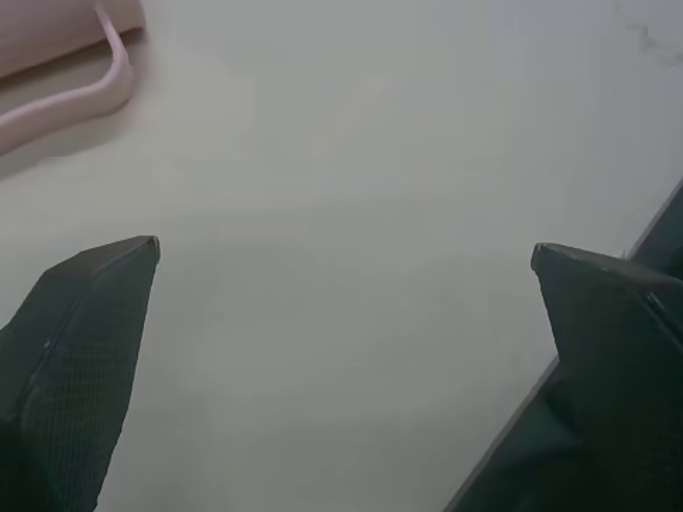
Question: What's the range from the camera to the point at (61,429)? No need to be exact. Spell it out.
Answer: sixty-three millimetres

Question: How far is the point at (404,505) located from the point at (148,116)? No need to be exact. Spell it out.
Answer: one hundred twenty-one millimetres

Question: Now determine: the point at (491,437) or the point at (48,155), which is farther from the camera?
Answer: the point at (48,155)

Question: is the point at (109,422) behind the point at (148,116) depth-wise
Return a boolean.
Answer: false

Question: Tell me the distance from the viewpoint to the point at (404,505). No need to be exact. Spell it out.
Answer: one hundred twelve millimetres

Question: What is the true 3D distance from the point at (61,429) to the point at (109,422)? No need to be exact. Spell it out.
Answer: fourteen millimetres

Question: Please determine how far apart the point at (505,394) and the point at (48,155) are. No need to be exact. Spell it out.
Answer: one hundred thirty-four millimetres

